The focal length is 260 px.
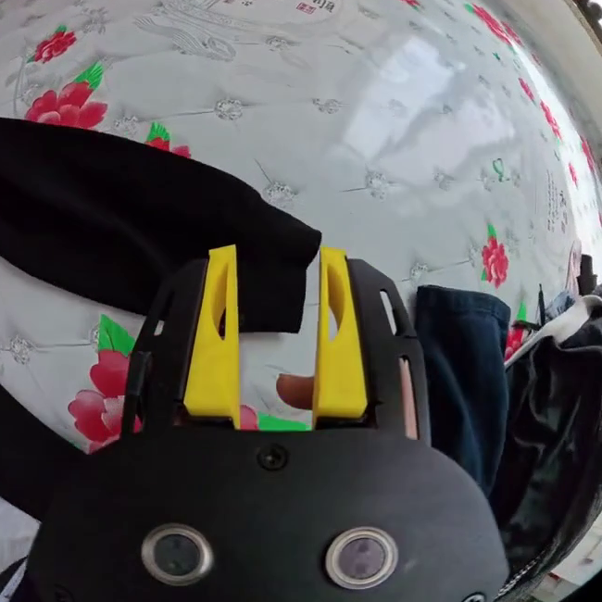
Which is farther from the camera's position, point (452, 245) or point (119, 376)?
point (452, 245)

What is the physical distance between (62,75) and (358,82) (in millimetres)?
493

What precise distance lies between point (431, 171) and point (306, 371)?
0.358 meters

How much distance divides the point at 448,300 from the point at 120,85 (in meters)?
0.554

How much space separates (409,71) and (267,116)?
12.91 inches

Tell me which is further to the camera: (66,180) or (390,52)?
(390,52)

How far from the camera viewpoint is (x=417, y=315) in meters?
0.354

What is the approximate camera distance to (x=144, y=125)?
0.240 metres

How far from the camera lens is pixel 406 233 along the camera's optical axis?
352mm

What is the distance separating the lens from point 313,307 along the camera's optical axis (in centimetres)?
31.6

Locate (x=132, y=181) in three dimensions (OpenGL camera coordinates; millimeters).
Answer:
(-189, 130, -231)

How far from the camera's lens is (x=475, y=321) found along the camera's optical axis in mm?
337

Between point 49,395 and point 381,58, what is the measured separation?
2.480 feet

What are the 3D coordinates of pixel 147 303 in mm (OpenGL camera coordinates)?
(-170, -7, -259)

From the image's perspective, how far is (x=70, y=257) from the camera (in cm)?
22.5

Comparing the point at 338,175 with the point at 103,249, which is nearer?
the point at 103,249

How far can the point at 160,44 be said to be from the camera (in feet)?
0.741

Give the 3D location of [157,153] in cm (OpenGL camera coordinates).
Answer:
(-16.3, 16.7, -23.5)

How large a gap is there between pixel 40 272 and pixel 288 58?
471mm

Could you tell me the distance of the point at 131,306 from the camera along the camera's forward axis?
0.254 meters

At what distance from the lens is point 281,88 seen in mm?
286
